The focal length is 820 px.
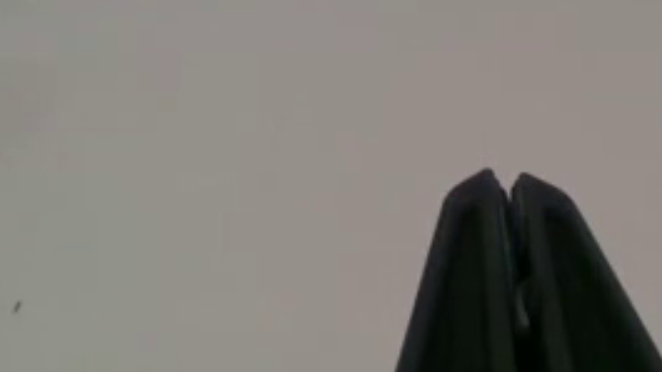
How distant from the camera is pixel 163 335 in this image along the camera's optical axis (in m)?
0.407

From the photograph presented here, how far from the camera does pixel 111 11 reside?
0.631m

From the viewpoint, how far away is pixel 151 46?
1.947 ft

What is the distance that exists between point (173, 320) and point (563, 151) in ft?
0.788

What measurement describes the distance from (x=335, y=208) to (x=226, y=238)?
0.061 metres

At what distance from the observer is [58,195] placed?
0.487 metres

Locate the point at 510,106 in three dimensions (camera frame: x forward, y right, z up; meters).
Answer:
(0.514, 0.115, 0.051)

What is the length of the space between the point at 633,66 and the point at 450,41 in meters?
0.127

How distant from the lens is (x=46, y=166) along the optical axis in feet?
1.666

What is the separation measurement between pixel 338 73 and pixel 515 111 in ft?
0.401

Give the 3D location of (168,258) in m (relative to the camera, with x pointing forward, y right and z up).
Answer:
(0.444, -0.083, -0.039)

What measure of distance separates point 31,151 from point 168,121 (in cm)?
8.1

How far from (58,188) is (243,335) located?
0.160 m

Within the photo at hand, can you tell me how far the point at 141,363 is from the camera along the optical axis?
39.7cm

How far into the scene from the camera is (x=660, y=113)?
0.495 metres

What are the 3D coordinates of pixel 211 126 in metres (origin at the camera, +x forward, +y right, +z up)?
(0.523, -0.072, 0.036)

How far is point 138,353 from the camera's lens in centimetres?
40.2

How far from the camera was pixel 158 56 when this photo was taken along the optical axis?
22.93 inches
